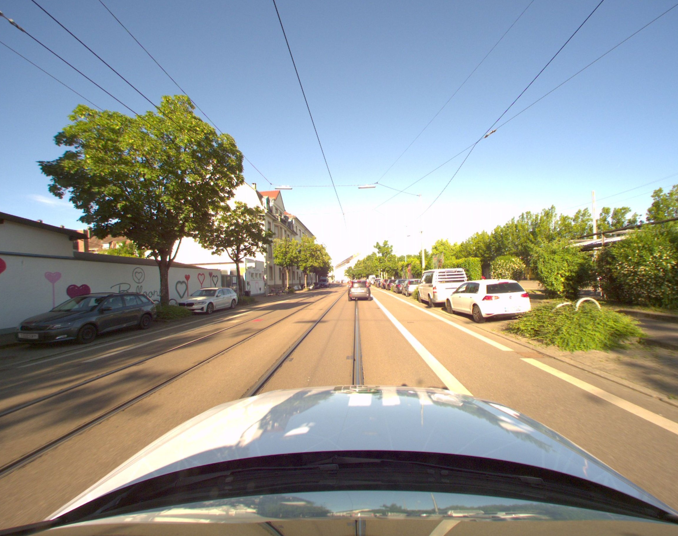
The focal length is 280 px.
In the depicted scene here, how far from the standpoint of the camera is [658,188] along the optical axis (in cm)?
2273

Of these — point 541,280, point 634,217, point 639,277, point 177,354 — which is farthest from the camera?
point 634,217

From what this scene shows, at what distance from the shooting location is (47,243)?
39.8ft

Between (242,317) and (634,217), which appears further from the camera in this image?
(634,217)

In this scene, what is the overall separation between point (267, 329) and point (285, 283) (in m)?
38.7

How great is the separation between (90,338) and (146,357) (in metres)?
4.49

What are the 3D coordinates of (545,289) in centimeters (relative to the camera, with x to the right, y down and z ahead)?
(909, 94, 1204)

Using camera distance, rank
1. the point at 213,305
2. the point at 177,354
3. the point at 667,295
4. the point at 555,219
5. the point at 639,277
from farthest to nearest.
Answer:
the point at 555,219, the point at 213,305, the point at 639,277, the point at 667,295, the point at 177,354

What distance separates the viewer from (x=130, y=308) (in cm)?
1087

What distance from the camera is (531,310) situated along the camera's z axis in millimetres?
7209

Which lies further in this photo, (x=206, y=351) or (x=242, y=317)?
(x=242, y=317)

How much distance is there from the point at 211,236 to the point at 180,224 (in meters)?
7.02

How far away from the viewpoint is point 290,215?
16445mm

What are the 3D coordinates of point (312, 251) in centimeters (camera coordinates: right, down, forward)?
(-467, -299, 5200)

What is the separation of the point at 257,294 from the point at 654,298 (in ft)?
109

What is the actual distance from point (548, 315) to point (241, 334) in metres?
8.38

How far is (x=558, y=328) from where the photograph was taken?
20.0 feet

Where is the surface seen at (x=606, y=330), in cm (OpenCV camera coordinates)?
(571, 131, 572)

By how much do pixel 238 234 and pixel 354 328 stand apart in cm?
1488

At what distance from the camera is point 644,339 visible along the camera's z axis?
5.56 meters

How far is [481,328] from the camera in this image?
8.69 meters

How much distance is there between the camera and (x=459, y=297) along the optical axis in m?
11.0

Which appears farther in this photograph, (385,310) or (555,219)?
(555,219)
